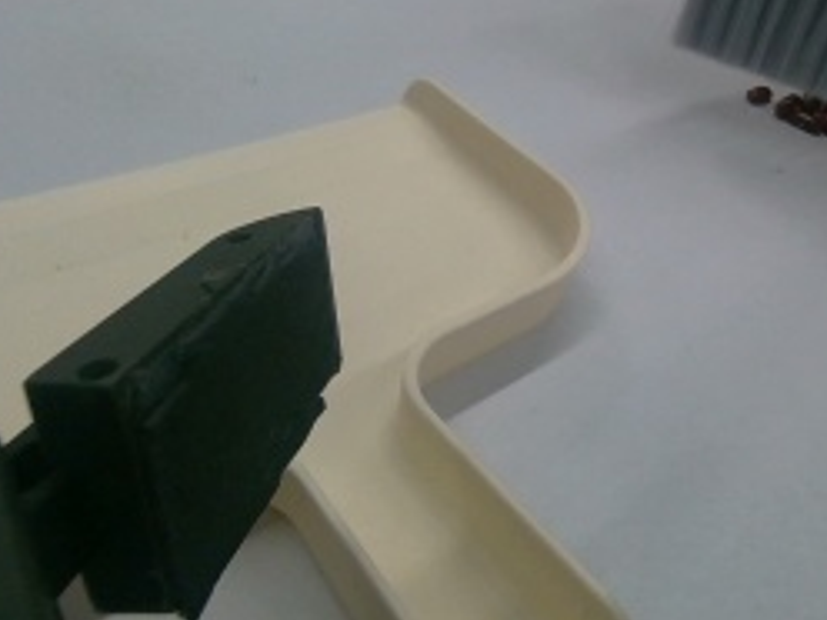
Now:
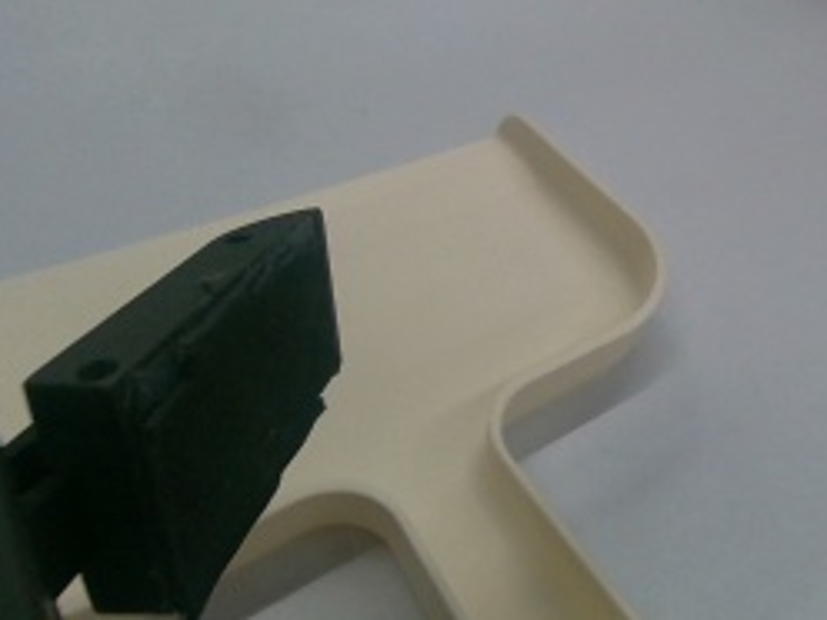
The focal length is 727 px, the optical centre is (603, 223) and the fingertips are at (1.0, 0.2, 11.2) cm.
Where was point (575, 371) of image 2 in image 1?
[497, 322]
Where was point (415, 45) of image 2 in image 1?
[309, 16]
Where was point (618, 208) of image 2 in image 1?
[534, 163]
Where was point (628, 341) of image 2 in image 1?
[552, 291]
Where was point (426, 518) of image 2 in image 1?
[341, 488]
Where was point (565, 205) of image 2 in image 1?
[477, 166]
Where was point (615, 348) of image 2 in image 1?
[539, 302]
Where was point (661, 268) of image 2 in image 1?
[584, 223]
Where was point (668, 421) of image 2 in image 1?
[598, 376]
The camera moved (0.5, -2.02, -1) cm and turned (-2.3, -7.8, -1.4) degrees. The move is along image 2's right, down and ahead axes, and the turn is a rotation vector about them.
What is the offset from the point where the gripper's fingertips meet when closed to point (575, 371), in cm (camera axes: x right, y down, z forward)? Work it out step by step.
Same point in image 1: (497, 322)
Lens distortion: small
Without the rotation = (497, 322) rotated by (2.3, 7.8, 1.4) degrees = (595, 290)
Disparity in y = 290 − 371 = -81 px
Pixels from centre = 290 − 223 = 67 px
Depth = (focal length × move down − pixels from centre × move ahead) ÷ disparity = (727 × (-2.02) − 67 × (-1)) ÷ (-81) = (-1468.54 − (-67)) ÷ (-81) = -1401.54 ÷ (-81) = 17.3 cm
Right of the camera = (x − centre x) × depth ÷ focal length = (575 − 603) × 17.3 ÷ 727 = -0.7 cm
Down from the camera = (y − centre y) × depth ÷ focal length = (371 − 223) × 17.3 ÷ 727 = 3.5 cm
From the fingertips = (right, down, depth) − fingertips = (-0.7, 3.5, 17.3) − (1.0, 0.2, 11.2) = (-1.7, 3.3, 6.1) cm
Is that point where the fingertips would close? no
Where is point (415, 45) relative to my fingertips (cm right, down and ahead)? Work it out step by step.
Same point in image 1: (309, 16)
Lens distortion: small
Without the rotation = (309, 16) rotated by (2.3, 7.8, 1.4) degrees = (421, -12)
Disparity in y = -12 − 45 = -57 px
Pixels from centre = -12 − 223 = -235 px
Depth = (focal length × move down − pixels from centre × move ahead) ÷ disparity = (727 × (-2.02) − (-235) × (-1)) ÷ (-57) = (-1468.54 − 235) ÷ (-57) = -1703.54 ÷ (-57) = 29.9 cm
Right of the camera = (x − centre x) × depth ÷ focal length = (415 − 603) × 29.9 ÷ 727 = -7.7 cm
Down from the camera = (y − centre y) × depth ÷ focal length = (45 − 223) × 29.9 ÷ 727 = -7.3 cm
From the fingertips = (right, down, depth) − fingertips = (-7.7, -7.3, 29.9) − (1.0, 0.2, 11.2) = (-8.7, -7.5, 18.7) cm
Is that point where the fingertips would close? no
